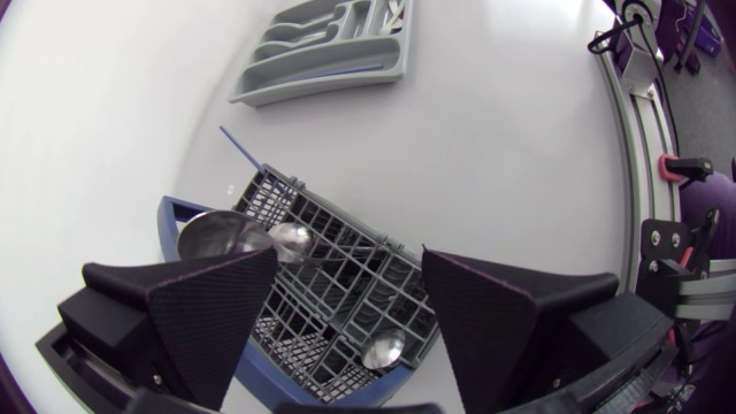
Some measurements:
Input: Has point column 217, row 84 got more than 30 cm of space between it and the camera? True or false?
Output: true
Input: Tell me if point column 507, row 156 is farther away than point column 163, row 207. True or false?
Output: true
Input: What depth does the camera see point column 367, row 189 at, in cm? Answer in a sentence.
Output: Seen from the camera, point column 367, row 189 lies at a depth of 33.1 cm.
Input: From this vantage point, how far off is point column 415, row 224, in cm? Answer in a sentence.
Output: In camera coordinates, point column 415, row 224 has a depth of 29.0 cm.
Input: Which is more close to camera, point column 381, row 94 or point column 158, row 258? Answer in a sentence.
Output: Of point column 381, row 94 and point column 158, row 258, the shallower in depth is point column 381, row 94.
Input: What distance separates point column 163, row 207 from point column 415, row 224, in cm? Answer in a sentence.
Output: A straight line from point column 163, row 207 to point column 415, row 224 would be 25.6 cm long.
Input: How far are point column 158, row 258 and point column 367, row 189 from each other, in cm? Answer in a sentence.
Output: Going straight from point column 158, row 258 to point column 367, row 189 covers 62.3 cm.
